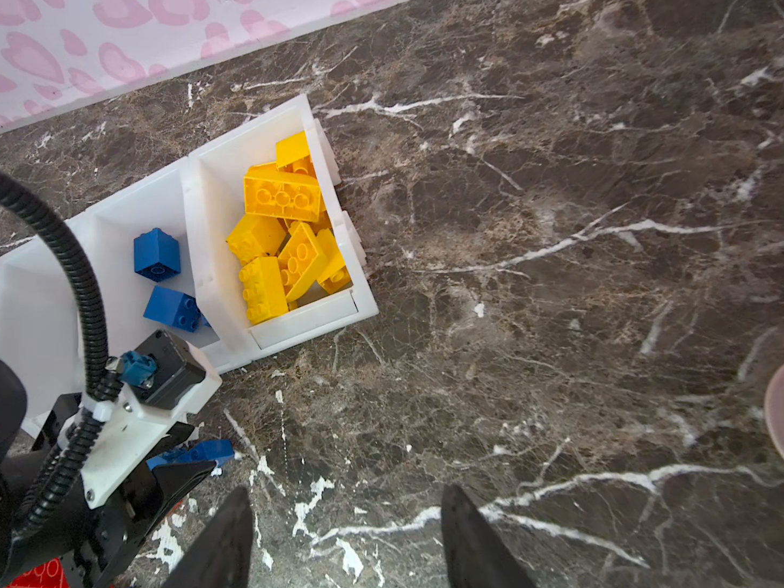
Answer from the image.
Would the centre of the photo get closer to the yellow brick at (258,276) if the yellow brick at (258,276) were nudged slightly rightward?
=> yes
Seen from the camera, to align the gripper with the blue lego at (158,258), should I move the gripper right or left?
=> left
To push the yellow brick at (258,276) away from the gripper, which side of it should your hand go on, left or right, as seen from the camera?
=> right
